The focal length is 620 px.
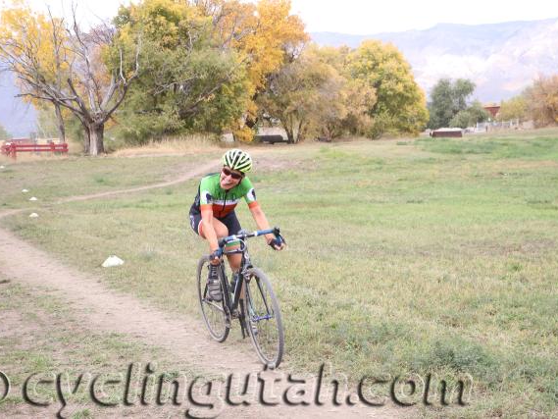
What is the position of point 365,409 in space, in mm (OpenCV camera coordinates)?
(770, 1785, 5532)

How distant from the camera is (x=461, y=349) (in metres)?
6.41

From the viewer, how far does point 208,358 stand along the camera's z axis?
22.9ft

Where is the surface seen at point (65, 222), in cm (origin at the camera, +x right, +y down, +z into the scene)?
(-619, 37, 1810)

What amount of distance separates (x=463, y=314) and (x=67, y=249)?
9162 mm

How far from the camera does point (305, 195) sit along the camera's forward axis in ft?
76.1

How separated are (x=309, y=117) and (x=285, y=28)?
846cm

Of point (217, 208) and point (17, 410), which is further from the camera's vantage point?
point (217, 208)

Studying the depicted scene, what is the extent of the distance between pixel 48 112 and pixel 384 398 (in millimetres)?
64132

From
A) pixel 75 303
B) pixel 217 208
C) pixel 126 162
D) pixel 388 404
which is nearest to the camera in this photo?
pixel 388 404

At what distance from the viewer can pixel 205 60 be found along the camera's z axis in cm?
4524

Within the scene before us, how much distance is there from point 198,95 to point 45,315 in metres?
40.7

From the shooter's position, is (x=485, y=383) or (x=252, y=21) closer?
(x=485, y=383)

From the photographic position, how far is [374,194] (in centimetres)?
2282

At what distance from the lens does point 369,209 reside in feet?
62.0

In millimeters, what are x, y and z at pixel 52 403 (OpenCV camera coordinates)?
(-2109, 1808, 5818)

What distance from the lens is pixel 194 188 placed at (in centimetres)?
2798

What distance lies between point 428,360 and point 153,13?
147 feet

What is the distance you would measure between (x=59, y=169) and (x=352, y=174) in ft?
59.0

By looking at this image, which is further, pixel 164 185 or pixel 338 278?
pixel 164 185

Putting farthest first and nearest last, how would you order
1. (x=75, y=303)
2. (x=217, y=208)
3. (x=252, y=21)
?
1. (x=252, y=21)
2. (x=75, y=303)
3. (x=217, y=208)

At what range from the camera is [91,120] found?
4486 centimetres

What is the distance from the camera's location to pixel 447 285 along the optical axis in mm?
9423
